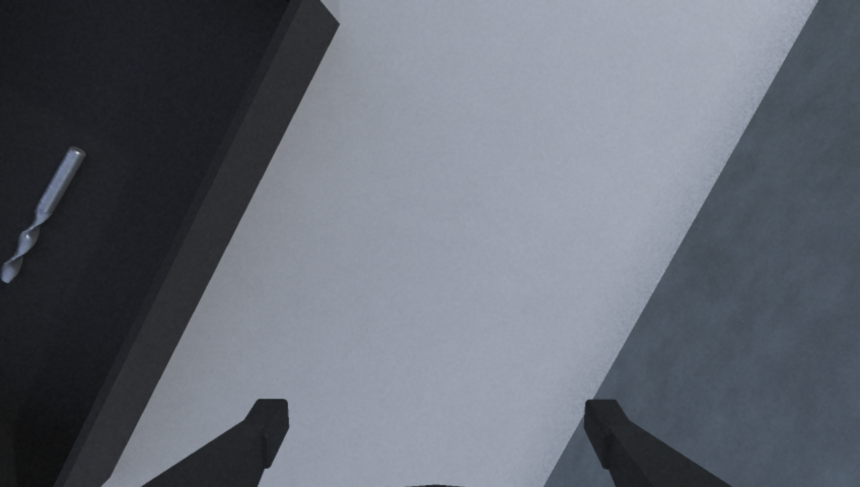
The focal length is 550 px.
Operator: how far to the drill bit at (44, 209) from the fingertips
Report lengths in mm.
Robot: about 192 millimetres
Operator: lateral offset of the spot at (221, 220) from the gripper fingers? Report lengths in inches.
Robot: left 3.1 inches
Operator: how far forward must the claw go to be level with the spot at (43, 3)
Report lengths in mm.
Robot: about 114 millimetres
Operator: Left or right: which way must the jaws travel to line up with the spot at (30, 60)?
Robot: left
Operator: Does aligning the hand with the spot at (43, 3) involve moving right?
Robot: no
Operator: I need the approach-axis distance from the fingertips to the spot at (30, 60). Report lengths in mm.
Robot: about 114 millimetres
